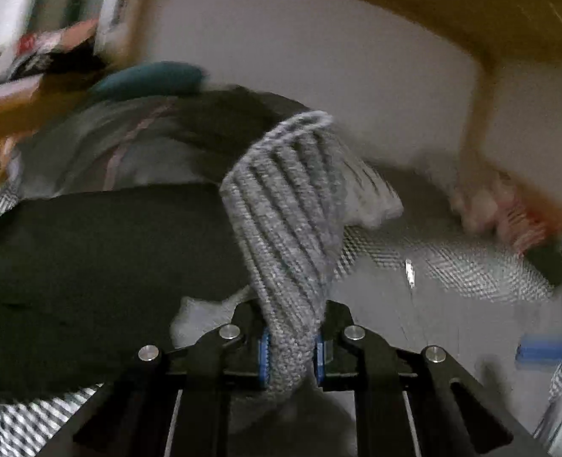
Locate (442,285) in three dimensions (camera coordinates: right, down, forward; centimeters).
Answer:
(29.8, 10.8, 41.5)

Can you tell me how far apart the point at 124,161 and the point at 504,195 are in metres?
1.231

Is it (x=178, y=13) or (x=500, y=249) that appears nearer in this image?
(x=500, y=249)

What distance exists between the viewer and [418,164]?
1.402 meters

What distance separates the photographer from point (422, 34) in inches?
39.95

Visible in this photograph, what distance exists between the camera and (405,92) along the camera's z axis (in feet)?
3.923

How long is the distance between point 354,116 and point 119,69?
1255 mm

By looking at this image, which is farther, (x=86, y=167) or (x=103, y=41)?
(x=103, y=41)

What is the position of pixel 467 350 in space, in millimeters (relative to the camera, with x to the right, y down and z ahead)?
(275, 184, 287)

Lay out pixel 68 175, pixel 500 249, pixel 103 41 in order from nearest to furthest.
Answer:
pixel 68 175 → pixel 500 249 → pixel 103 41

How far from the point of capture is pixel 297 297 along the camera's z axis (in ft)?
0.274

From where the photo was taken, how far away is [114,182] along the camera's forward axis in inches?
18.67

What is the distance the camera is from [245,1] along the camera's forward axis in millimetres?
887

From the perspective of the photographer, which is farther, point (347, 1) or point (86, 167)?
point (347, 1)

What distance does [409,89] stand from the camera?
1.188 metres

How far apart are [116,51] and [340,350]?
1527mm

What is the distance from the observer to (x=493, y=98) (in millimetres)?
1098

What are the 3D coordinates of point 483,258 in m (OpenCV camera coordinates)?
(0.554, 0.087, 0.563)

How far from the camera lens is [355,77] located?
1.134 meters

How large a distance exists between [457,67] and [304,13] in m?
0.987

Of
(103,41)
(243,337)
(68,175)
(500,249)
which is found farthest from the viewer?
(103,41)

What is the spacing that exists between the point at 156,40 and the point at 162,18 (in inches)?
4.86
